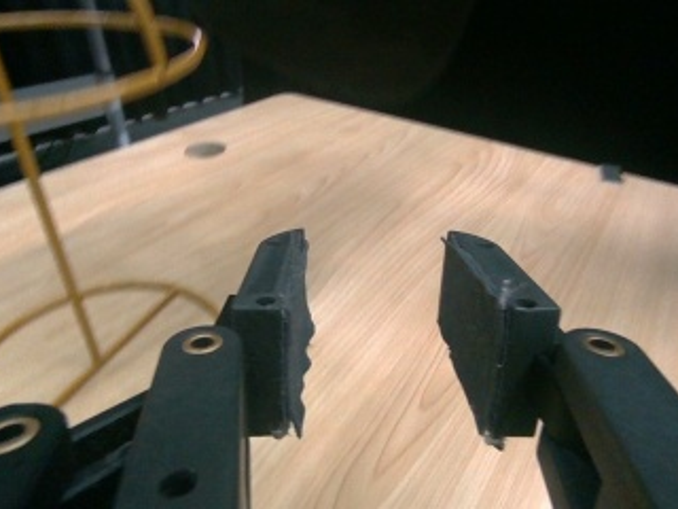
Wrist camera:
- Can you measure the spot at pixel (62, 128) to the spot at pixel (185, 208) in centimetres? Roughly is fine.
- ~208 centimetres
- I want the one farther from the camera, the spot at pixel (185, 208) or the spot at pixel (1, 387).
- The spot at pixel (185, 208), by depth.
- From the camera's point of view, which is nearer: the spot at pixel (62, 128) or the spot at pixel (528, 20)?
- The closer one is the spot at pixel (528, 20).
- Can you tell how far the spot at pixel (259, 457) is from the camera in centimetres? Roughly is fine.
- About 24 centimetres from the camera.
